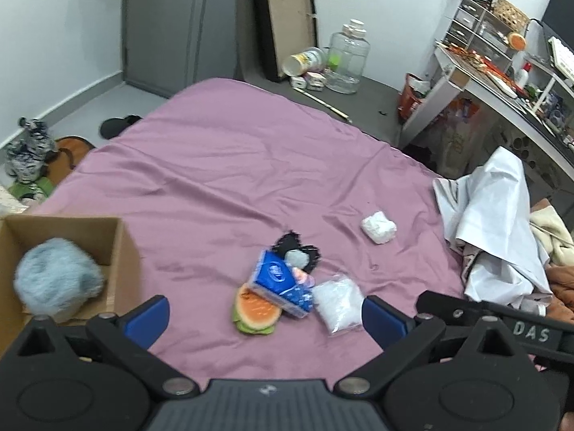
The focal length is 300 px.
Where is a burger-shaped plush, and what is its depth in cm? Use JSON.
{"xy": [256, 315], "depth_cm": 29.9}
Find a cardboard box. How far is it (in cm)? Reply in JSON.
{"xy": [125, 264], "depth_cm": 25.3}
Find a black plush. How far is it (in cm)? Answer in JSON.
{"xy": [297, 254], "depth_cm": 34.9}
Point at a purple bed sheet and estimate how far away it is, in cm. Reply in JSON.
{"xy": [210, 167], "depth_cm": 44.5}
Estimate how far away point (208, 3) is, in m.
0.96
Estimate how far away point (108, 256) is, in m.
0.30
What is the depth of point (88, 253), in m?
0.29
